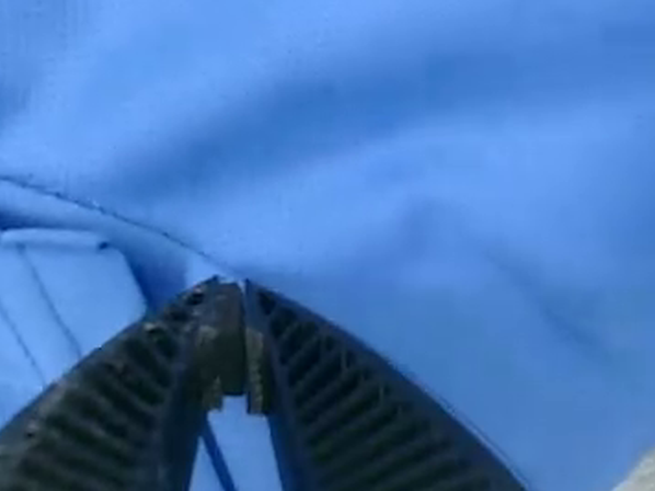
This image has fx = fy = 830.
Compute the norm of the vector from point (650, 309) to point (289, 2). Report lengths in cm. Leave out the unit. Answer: 7.7
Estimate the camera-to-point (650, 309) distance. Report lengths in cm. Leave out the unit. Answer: 14.1
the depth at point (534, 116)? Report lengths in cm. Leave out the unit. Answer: 12.6
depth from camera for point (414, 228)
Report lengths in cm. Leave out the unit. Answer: 13.1
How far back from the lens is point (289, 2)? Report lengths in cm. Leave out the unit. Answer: 11.5
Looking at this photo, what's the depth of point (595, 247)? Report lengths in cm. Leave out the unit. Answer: 13.4
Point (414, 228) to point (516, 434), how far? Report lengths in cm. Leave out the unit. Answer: 4.3
